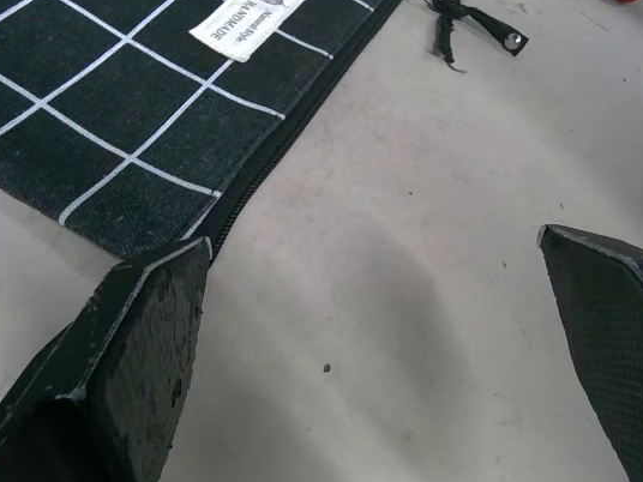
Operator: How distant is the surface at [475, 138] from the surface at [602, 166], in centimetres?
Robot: 5.7 centimetres
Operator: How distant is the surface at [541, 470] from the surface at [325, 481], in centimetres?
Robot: 5.9 centimetres
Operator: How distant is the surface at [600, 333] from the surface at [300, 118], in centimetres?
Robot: 11.8 centimetres
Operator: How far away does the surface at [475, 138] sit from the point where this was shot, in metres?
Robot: 0.184 metres
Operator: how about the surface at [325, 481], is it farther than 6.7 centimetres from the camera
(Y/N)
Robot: Y
